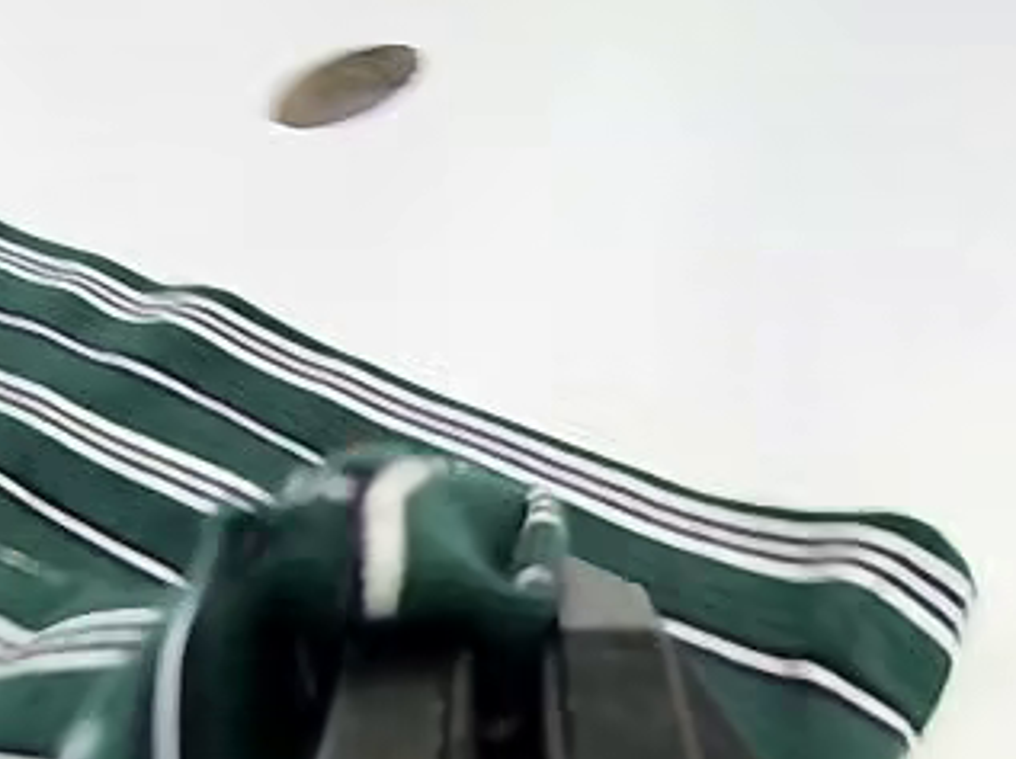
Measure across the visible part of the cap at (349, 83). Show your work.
Real size: about 5.4 cm
Endpoints: (276, 120), (413, 51)
Apparent size = sqrt((413 - 276)^2 + (120 - 51)^2) = 153 px
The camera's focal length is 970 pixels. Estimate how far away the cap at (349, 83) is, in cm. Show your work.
Depth = focal length * real size / apparent size = 970 * 5.4 / 153 = 34.2 cm
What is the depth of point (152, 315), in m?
0.258
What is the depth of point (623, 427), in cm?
20.2
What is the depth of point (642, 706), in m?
0.071
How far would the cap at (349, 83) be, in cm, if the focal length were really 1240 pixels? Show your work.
Depth = focal length * real size / apparent size = 1240 * 5.4 / 153 = 43.8 cm
